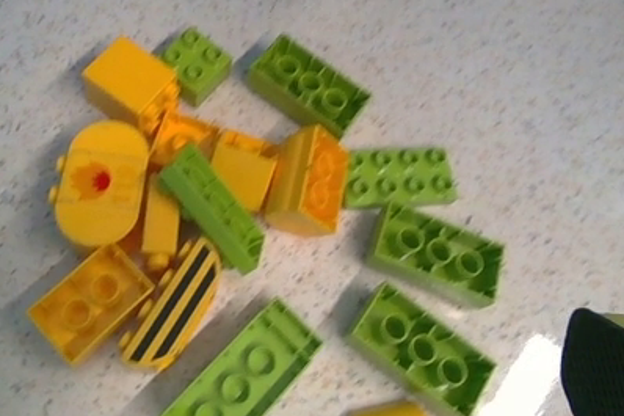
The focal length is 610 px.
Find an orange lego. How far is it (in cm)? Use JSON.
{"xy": [77, 316], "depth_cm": 27.0}
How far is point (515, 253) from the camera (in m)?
0.335
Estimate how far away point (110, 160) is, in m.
0.293
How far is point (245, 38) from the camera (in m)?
0.375
